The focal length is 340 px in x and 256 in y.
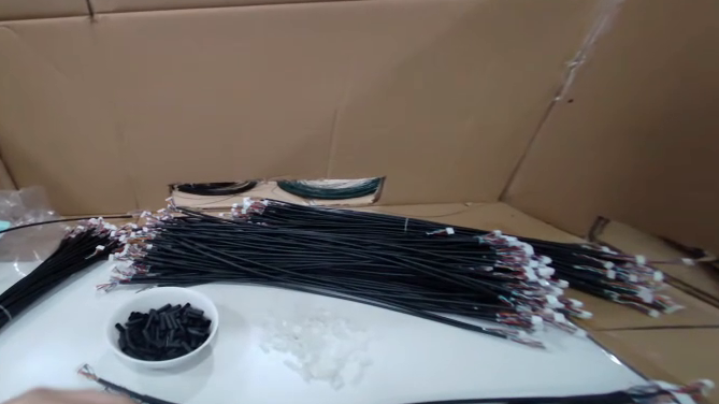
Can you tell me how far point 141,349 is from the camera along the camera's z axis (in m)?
0.288

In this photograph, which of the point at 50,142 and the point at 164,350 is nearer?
the point at 164,350

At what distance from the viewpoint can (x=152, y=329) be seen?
0.318 metres

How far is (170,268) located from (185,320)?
0.388 ft

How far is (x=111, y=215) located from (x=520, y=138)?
2.491ft

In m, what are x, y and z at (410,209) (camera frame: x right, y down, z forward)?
(0.086, 0.021, 0.771)

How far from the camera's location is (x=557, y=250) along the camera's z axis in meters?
0.603

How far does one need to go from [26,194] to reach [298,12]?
0.587 meters

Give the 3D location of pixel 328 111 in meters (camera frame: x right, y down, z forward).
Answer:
(-0.049, -0.199, 0.596)

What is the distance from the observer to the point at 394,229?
23.15 inches

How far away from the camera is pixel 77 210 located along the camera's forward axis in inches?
19.92

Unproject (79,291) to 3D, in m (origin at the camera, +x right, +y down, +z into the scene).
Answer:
(-0.353, 0.164, 0.353)

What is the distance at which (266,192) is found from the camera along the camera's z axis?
2.446 feet

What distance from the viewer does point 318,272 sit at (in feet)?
1.559

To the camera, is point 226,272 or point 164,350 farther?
point 226,272

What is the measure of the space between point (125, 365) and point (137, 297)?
0.319 ft

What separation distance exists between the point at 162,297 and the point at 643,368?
48.2cm

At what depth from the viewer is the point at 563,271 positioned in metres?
0.587

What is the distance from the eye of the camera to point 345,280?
0.478m

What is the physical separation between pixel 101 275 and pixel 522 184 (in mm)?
754
